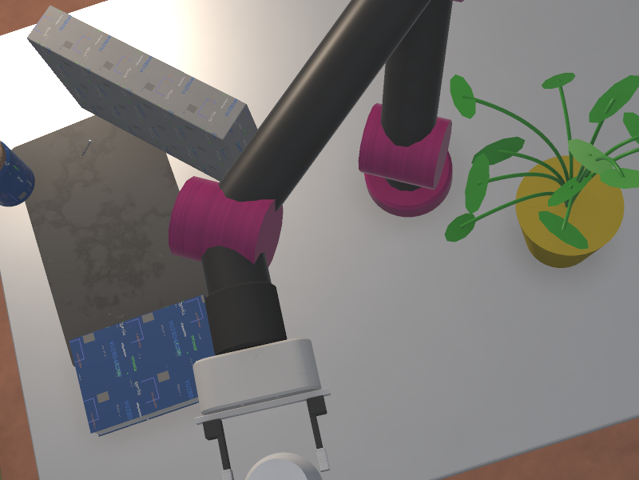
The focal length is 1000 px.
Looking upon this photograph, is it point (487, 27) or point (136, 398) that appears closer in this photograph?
point (136, 398)

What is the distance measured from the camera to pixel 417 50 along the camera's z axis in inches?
41.67

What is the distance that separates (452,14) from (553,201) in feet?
1.333

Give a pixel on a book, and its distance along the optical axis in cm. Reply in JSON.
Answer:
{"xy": [142, 366], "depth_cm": 122.2}

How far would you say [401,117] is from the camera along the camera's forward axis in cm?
112.6

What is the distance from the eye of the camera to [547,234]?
1.132 meters

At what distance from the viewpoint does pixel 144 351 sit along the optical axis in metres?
1.228

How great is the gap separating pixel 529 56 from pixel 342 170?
0.291 meters

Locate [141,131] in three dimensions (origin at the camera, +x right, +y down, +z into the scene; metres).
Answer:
(-0.232, -0.141, 1.310)

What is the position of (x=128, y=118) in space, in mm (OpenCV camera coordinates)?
(-244, -155, 1285)

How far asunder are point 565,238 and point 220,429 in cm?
39.5

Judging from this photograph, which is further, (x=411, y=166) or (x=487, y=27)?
(x=487, y=27)

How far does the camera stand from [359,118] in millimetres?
1325

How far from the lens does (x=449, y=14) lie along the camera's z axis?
3.440ft

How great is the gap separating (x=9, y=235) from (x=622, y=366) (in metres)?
0.798

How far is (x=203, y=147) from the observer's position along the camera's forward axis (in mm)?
1206

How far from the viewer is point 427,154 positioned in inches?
45.26
